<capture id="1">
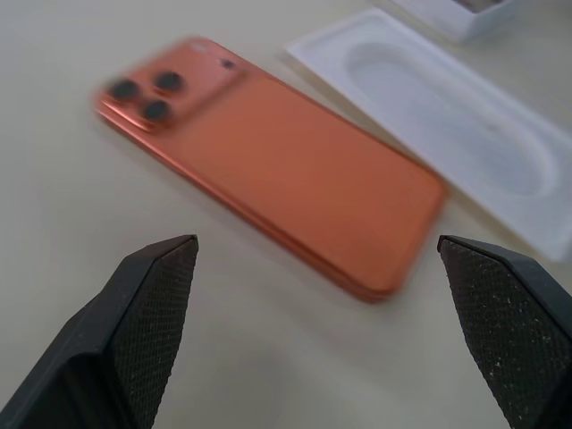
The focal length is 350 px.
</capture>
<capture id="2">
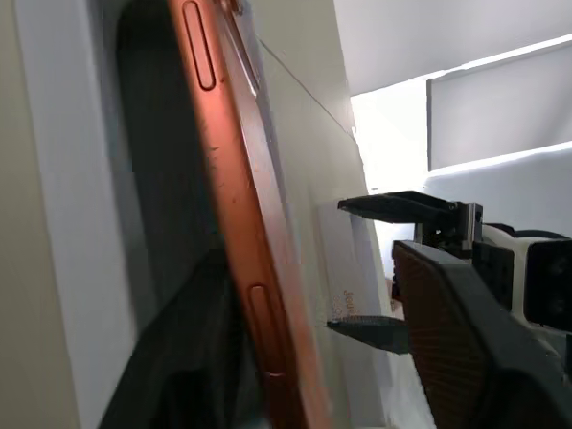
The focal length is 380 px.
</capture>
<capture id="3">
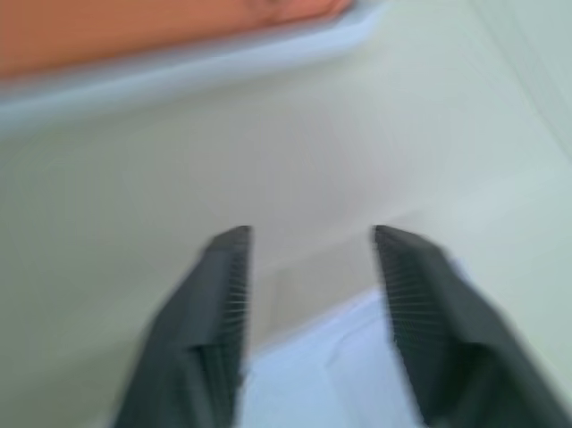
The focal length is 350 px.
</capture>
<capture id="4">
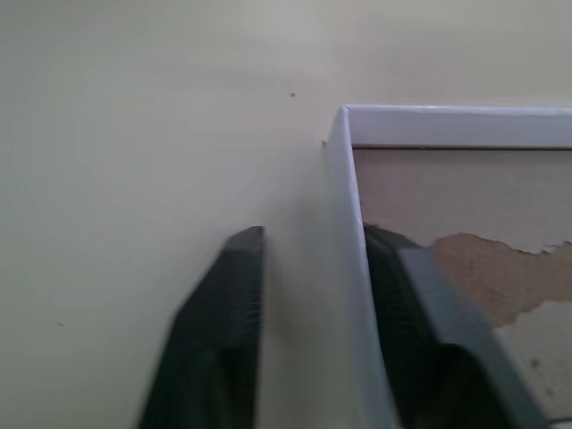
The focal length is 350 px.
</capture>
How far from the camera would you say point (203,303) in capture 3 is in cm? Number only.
6.4
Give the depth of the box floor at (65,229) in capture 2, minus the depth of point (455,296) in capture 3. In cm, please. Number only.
2.1
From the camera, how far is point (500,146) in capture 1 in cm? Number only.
20.7
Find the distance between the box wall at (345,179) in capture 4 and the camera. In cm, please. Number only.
9.4
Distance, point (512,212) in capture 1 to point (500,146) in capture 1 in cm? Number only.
5.0
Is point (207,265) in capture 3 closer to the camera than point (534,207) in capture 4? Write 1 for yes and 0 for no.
1
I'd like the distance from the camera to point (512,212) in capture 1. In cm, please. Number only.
17.8
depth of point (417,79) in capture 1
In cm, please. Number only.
23.0
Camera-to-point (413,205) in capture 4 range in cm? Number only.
11.0
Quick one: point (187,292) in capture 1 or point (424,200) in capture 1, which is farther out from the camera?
point (424,200) in capture 1
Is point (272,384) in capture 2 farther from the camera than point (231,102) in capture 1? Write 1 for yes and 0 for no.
0
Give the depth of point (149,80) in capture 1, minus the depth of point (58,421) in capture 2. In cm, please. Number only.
9.2
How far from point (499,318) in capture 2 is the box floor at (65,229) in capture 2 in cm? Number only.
9.1
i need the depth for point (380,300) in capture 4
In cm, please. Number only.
7.6
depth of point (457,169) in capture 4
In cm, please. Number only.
11.7
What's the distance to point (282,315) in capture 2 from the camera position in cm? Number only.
7.5
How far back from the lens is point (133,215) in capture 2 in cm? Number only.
8.7
